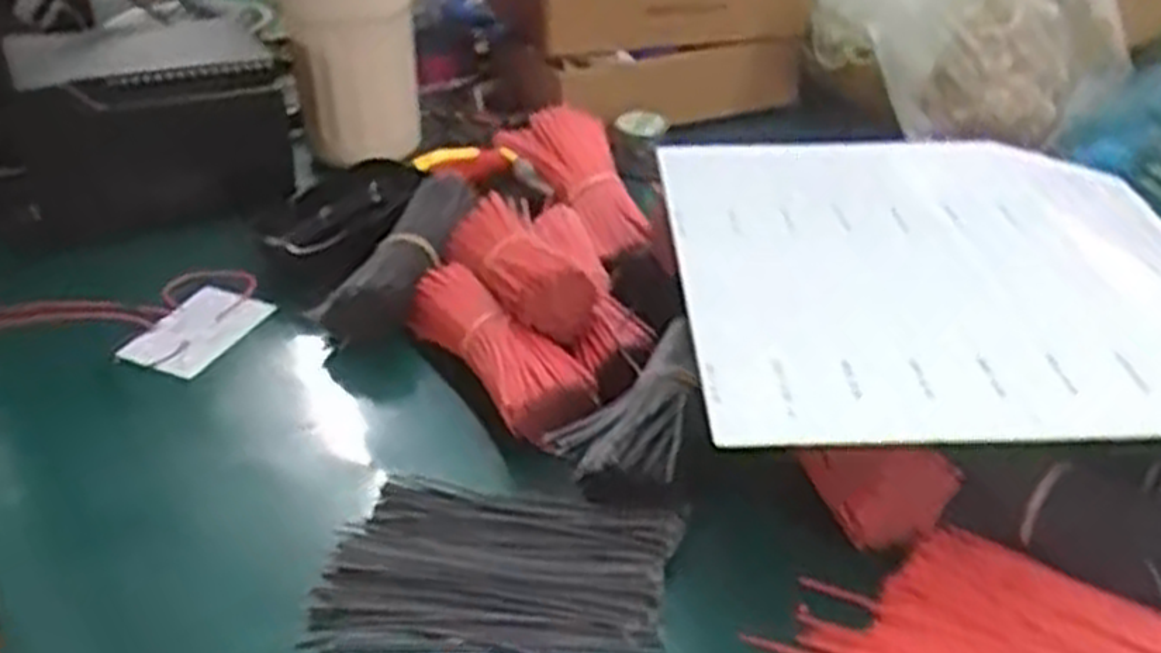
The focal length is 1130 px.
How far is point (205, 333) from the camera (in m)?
0.553
